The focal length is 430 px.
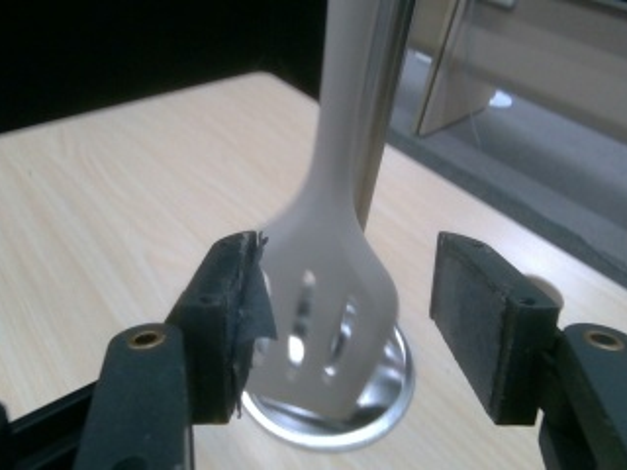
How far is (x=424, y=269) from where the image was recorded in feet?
1.408

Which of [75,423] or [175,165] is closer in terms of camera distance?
[75,423]

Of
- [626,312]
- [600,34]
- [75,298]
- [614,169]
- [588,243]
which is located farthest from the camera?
[614,169]

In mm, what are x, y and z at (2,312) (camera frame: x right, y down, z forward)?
(-253, 63, 340)

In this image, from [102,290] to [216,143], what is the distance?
0.837 ft

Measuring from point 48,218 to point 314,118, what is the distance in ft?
1.219

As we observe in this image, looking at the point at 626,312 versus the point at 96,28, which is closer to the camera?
the point at 626,312

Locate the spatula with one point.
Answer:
[324,253]

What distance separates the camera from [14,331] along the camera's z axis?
0.329 metres

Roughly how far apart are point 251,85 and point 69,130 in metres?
0.280

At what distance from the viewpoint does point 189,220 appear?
17.42 inches

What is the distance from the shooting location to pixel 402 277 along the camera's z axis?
418mm

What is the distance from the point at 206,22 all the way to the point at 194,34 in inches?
1.66

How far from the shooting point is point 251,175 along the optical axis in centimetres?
51.1

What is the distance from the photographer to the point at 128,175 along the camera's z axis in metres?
0.484

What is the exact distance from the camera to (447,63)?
176.0cm

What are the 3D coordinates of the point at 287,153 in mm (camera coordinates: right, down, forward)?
(-35, -106, 554)

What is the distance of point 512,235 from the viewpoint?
1.589ft
